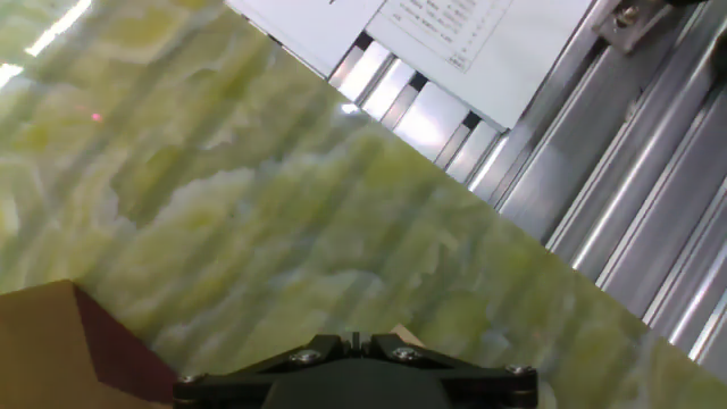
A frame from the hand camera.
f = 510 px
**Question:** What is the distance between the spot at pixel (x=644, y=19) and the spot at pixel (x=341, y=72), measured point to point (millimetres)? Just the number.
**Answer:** 189

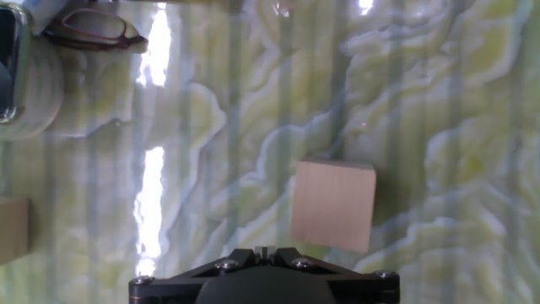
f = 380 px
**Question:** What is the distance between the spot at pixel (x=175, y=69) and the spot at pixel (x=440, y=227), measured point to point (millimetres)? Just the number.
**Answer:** 230

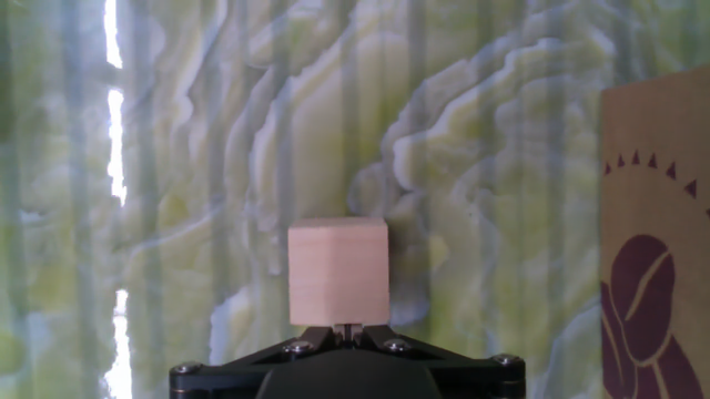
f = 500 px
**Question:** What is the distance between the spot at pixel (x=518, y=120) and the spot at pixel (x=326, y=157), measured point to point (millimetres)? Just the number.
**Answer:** 115

